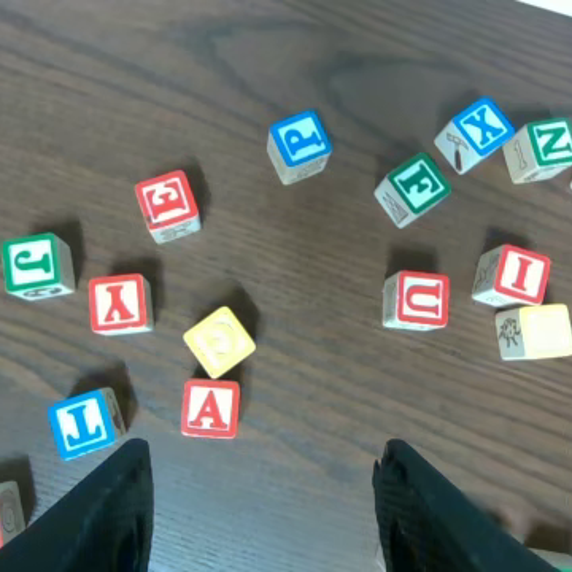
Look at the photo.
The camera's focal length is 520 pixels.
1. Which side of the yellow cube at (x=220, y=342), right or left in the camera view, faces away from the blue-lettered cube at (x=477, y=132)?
left
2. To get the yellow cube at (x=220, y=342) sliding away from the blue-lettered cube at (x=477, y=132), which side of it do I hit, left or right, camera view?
right
